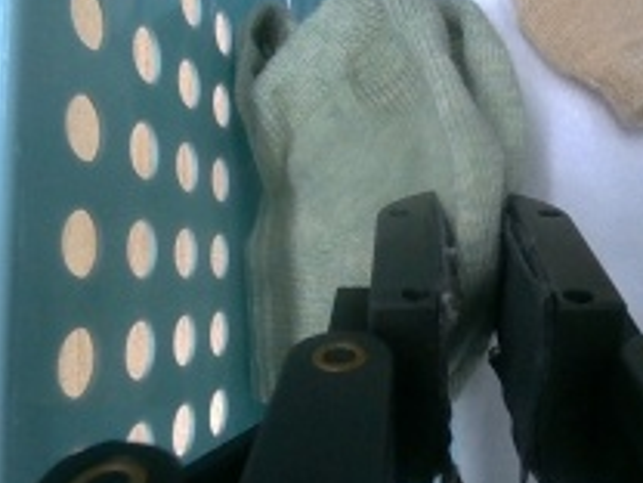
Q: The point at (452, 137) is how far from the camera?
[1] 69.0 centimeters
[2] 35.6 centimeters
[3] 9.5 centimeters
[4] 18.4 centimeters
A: 3
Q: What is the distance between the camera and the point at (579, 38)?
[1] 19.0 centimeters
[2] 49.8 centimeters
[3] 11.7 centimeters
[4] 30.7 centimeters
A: 3
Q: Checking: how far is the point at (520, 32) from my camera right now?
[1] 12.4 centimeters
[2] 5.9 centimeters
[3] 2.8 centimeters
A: 1
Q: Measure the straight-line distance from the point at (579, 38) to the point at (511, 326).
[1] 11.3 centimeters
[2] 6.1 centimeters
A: 2
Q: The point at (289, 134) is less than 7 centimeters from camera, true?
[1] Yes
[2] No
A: 2
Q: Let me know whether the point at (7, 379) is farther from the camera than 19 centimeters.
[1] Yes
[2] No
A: 2
